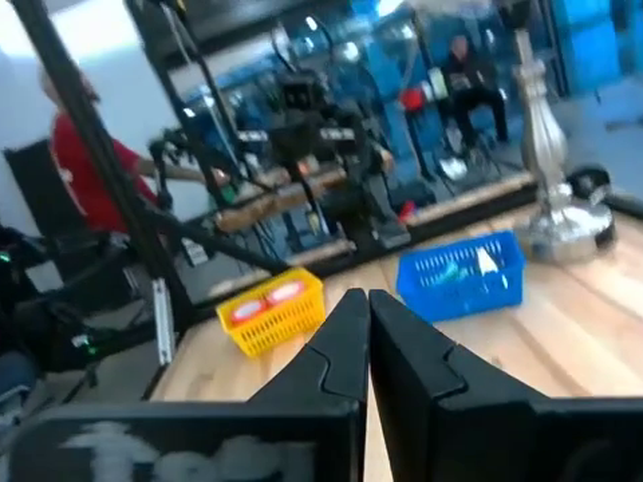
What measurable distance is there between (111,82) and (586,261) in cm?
390.4

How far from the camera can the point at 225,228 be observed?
1861mm

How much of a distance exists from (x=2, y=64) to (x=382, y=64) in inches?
130.23

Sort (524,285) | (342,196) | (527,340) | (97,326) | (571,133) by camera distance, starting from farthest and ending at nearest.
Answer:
1. (571,133)
2. (97,326)
3. (342,196)
4. (524,285)
5. (527,340)

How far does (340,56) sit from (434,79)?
99.1cm

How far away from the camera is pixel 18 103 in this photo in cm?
364.8

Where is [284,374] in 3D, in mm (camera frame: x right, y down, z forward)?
(-5, 20, 65)

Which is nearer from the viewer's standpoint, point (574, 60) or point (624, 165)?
point (624, 165)

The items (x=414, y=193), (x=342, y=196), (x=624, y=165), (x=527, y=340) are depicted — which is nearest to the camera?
(x=527, y=340)

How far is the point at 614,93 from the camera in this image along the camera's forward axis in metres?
4.38

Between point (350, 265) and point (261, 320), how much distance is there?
235mm

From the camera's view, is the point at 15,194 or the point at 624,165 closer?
the point at 624,165

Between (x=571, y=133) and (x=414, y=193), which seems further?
(x=571, y=133)

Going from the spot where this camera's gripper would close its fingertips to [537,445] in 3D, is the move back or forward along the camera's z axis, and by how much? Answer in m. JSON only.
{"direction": "back", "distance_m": 0.074}

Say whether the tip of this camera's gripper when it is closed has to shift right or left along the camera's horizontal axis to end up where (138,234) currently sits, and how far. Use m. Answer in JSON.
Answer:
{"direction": "left", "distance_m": 0.331}

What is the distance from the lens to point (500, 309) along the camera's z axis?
51.2 centimetres

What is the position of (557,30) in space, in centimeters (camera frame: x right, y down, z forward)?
(248.2, -221.4, 443.4)

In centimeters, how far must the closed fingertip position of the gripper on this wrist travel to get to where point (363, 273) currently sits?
65.2

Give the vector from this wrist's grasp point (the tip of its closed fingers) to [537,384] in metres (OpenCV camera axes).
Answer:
(0.181, 0.112, 0.276)

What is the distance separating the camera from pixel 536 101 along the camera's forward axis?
0.53m

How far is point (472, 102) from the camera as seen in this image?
14.771 ft

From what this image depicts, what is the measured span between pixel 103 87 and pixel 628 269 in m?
3.98

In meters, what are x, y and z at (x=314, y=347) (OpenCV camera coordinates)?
(-0.001, 0.018, 0.074)

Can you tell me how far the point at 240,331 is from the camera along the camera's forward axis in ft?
1.99

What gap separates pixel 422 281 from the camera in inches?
24.27

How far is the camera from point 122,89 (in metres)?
3.60

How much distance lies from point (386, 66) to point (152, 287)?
4.09m
